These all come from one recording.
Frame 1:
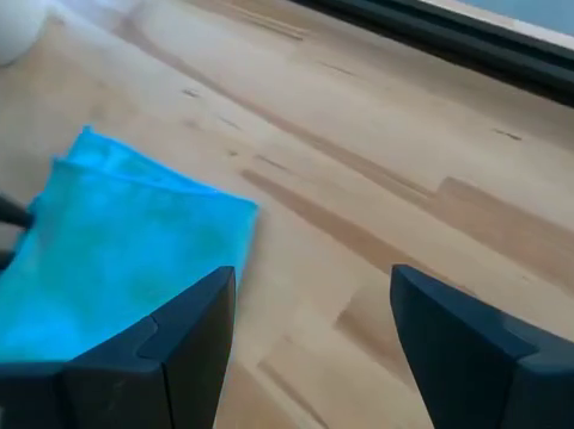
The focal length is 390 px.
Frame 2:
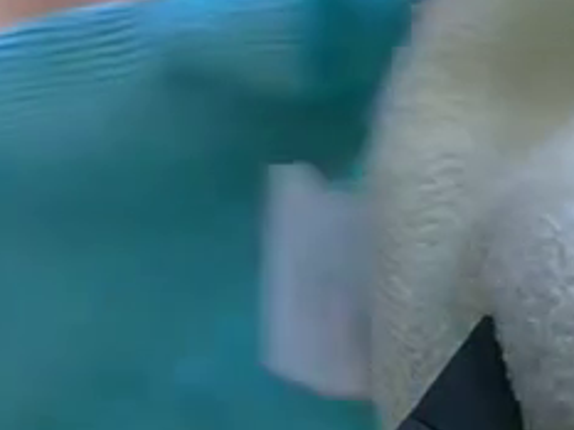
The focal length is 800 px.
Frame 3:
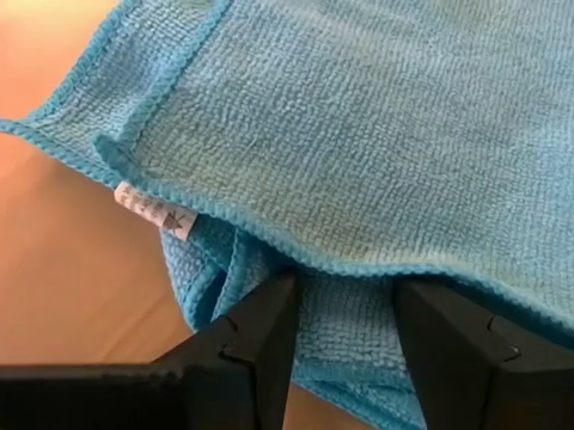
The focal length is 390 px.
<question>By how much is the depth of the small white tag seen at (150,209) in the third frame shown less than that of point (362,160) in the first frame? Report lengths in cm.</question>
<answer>14.5 centimetres</answer>
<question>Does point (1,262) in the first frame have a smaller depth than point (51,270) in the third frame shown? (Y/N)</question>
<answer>N</answer>
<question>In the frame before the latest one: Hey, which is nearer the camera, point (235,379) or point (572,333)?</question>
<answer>point (572,333)</answer>
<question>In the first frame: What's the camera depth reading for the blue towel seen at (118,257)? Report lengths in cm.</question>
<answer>28.4 centimetres</answer>
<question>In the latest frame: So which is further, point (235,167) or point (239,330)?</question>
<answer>point (235,167)</answer>
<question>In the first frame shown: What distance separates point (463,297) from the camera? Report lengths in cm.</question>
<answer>8.3 centimetres</answer>
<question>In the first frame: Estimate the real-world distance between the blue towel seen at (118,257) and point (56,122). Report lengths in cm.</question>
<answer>16.0 centimetres</answer>
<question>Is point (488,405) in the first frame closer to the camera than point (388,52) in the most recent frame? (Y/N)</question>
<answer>Y</answer>
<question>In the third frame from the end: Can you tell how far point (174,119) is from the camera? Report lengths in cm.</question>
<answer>31.1 centimetres</answer>
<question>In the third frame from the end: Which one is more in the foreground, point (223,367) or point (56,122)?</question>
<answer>point (223,367)</answer>
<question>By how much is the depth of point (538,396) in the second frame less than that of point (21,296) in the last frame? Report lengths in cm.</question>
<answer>2.6 centimetres</answer>
